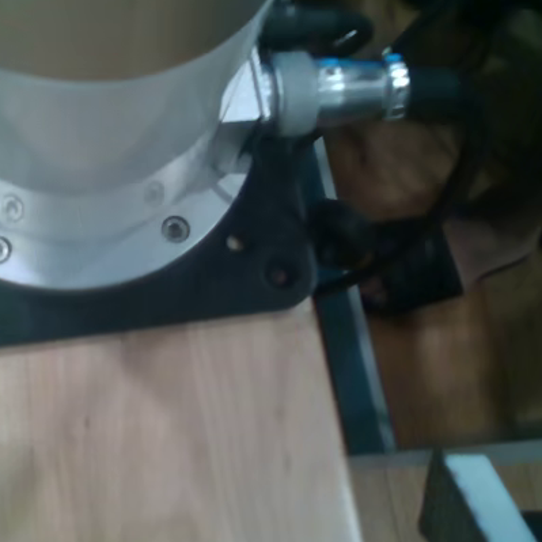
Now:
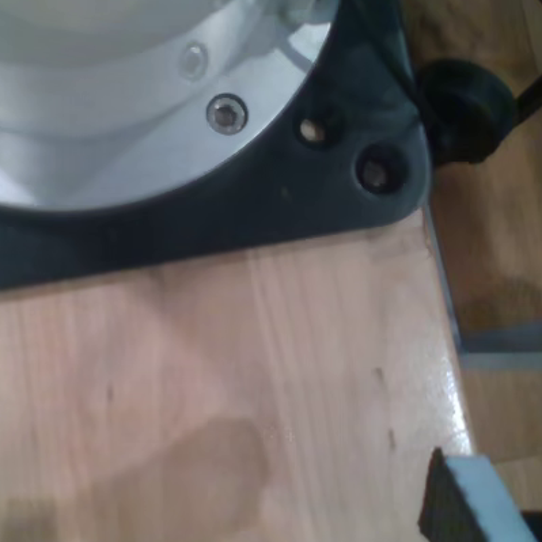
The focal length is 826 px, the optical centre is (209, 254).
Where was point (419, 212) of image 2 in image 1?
[307, 301]
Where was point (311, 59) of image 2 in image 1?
[233, 196]
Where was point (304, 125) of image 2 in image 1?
[229, 239]
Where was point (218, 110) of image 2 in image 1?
[169, 226]
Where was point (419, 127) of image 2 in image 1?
[307, 244]
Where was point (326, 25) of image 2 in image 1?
[243, 174]
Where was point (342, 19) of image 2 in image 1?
[255, 171]
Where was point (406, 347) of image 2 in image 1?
[299, 396]
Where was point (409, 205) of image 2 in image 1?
[301, 296]
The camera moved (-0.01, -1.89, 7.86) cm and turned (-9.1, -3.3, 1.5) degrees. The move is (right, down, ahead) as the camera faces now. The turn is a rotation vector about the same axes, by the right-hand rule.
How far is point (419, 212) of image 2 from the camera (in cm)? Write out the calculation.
In image 1: (307, 301)
Lens distortion: small
Without the rotation = (307, 301) rotated by (9.1, 3.3, -1.5) degrees = (356, 166)
Parallax in x = 356 - 419 = -63 px
Pixels from centre = 356 - 209 = 147 px
Depth = (focal length · move right - pixels from centre · move ahead) / parallax = (826 · (-0.01) - 147 · 7.86) / (-63) = (-8.26 - 1155.42) / (-63) = -1163.68 / (-63) = 18.5 cm
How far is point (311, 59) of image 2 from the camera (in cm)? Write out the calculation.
In image 1: (233, 196)
Lens distortion: small
Without the rotation = (233, 196) rotated by (9.1, 3.3, -1.5) degrees = (279, 60)
Parallax in x = 279 - 311 = -32 px
Pixels from centre = 279 - 209 = 70 px
Depth = (focal length · move right - pixels from centre · move ahead) / parallax = (826 · (-0.01) - 70 · 7.86) / (-32) = (-8.26 - 550.2) / (-32) = -558.46 / (-32) = 17.5 cm
